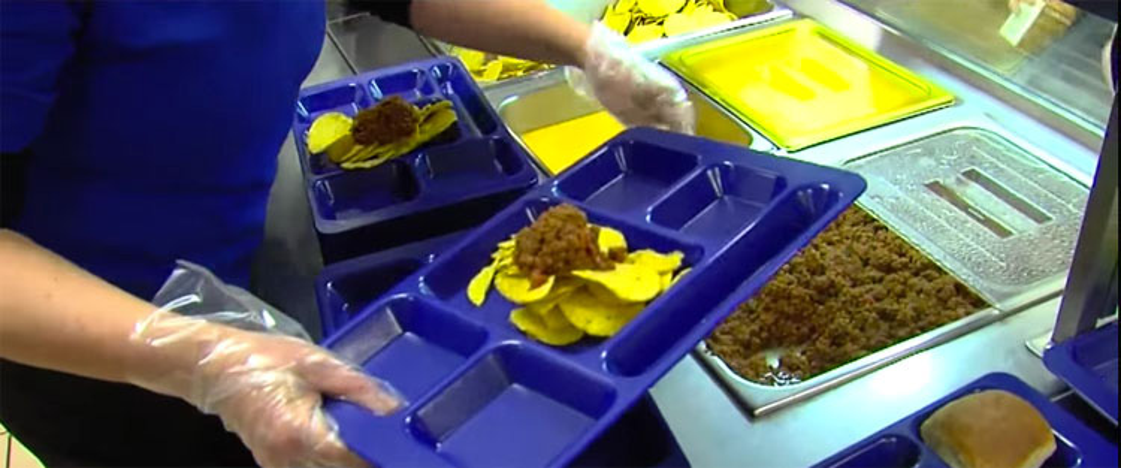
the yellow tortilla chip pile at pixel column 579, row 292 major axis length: 0.6 feet.
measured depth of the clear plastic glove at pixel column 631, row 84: 5.9 feet.
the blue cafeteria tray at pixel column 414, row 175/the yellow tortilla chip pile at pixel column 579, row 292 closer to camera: The yellow tortilla chip pile.
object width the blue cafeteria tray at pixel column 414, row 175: 0.8 feet.
